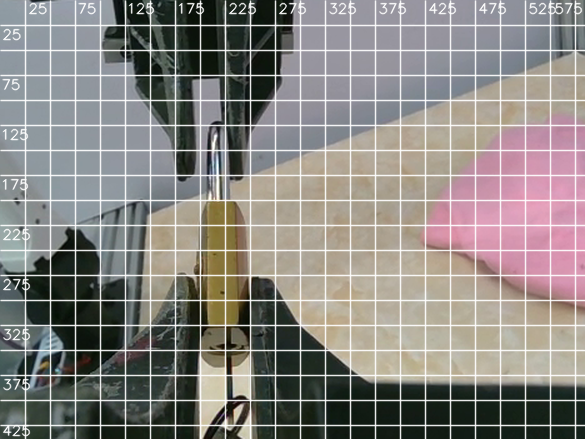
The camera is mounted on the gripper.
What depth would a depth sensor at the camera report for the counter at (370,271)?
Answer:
597mm
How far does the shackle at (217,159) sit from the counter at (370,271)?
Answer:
466mm
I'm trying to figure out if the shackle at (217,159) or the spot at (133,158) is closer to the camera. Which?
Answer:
The shackle at (217,159)
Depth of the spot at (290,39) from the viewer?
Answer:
226mm
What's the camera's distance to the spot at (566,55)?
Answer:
845mm
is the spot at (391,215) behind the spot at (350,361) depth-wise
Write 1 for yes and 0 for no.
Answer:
1
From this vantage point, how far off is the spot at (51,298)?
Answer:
550mm
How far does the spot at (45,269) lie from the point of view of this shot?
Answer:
528mm
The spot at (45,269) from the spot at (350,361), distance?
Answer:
314mm
